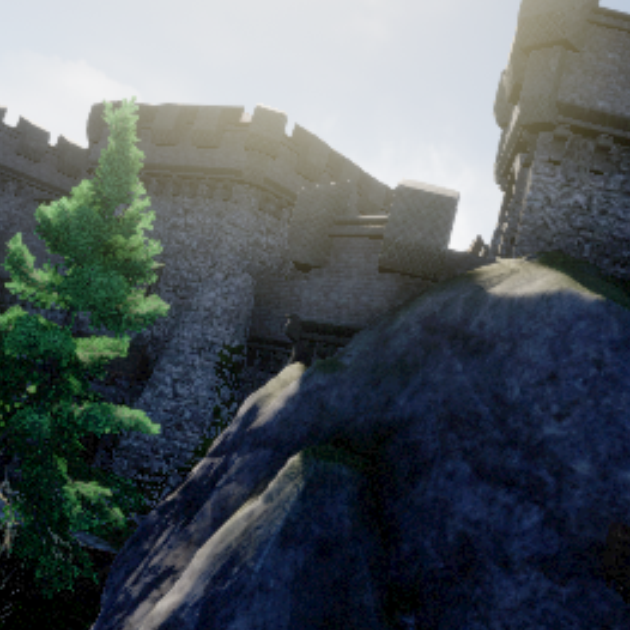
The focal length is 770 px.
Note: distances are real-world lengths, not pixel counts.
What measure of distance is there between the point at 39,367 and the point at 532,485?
34.6 feet

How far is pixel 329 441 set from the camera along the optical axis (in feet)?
45.0

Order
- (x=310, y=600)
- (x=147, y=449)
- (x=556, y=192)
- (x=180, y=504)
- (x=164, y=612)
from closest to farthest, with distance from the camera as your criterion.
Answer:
(x=310, y=600)
(x=164, y=612)
(x=180, y=504)
(x=556, y=192)
(x=147, y=449)

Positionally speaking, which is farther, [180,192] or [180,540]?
[180,192]

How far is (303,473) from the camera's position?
1248 centimetres

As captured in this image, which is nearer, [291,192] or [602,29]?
[602,29]

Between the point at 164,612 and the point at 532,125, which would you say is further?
the point at 532,125

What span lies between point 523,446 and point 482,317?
303cm

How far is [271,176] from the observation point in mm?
32879

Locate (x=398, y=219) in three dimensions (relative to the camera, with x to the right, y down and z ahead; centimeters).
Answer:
(183, -207, 1610)

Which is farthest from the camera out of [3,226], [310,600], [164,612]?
[3,226]

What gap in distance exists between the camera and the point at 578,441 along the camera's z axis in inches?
469

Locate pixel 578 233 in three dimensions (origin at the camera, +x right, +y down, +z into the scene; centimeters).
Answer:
(593, -185, 1638)

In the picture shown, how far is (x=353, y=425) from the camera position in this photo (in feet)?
45.3

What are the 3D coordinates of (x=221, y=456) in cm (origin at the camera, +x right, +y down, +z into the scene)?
(-165, 265, 1551)

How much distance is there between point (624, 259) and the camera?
16193 mm

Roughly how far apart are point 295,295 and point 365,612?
21275mm

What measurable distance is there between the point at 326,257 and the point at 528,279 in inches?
218

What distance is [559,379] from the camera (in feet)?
40.9

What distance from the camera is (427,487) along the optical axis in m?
12.5

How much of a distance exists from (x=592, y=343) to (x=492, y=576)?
4.20 m

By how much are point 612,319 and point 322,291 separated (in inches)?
296

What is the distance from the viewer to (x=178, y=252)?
34.2 meters
